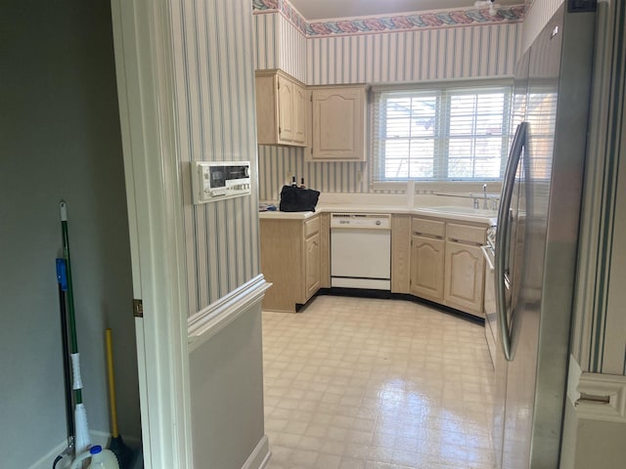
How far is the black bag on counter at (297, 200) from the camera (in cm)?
412.9
